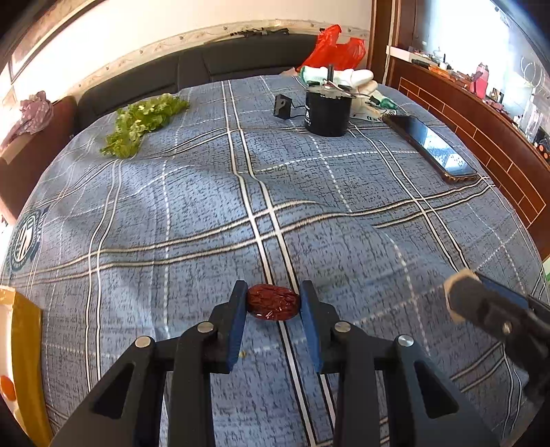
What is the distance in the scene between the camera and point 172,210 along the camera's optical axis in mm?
162

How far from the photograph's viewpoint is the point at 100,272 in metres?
0.13

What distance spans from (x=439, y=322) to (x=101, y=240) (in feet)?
0.92

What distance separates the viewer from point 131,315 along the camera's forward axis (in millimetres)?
112

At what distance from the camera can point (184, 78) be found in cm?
91.1

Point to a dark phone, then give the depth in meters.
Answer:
[430, 146], 0.206 meters

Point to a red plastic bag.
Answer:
(335, 48)

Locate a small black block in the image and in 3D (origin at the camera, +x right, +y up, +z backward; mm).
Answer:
[282,106], at (11, 160, -237)

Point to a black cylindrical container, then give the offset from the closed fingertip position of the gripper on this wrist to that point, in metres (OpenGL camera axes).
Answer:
(327, 113), offset (0.060, 0.168, -0.077)

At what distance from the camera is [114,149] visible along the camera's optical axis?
23.4cm

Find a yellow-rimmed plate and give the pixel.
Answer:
(24, 330)

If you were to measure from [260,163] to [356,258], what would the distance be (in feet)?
0.41

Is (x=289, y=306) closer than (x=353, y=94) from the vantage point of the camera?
Yes

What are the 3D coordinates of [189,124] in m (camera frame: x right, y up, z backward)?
(-0.128, 0.162, -0.271)

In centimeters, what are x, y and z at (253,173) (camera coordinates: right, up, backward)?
(-1.9, 5.3, -18.8)

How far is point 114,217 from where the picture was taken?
163 mm

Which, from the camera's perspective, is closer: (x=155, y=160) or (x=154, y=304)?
(x=154, y=304)

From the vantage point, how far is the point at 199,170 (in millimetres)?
167

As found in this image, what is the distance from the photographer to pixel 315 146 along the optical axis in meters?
0.20

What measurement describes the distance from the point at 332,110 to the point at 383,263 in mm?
177

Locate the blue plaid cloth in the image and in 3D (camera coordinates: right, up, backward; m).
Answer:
(206, 213), at (-0.051, 0.014, -0.156)

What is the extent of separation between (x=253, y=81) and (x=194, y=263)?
399 millimetres

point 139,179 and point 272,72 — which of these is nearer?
point 139,179
